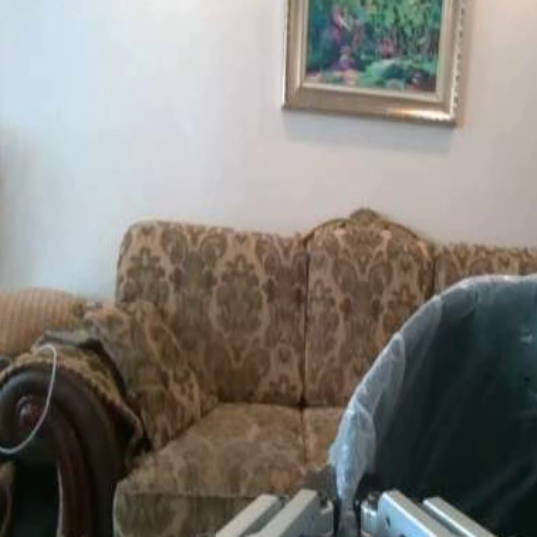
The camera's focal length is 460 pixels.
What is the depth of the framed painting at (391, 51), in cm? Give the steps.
Actual size ≈ 79.3 cm
Edge pixels: (285, 45), (460, 55)
Size in pixels = √((460 − 285)² + (55 − 45)²) = 175 px
Distance = focal length × actual size / size in pixels = 460 × 79.3 / 175 = 208.4 cm
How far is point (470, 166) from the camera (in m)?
2.190
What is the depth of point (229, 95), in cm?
206.1
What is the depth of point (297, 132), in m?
2.106
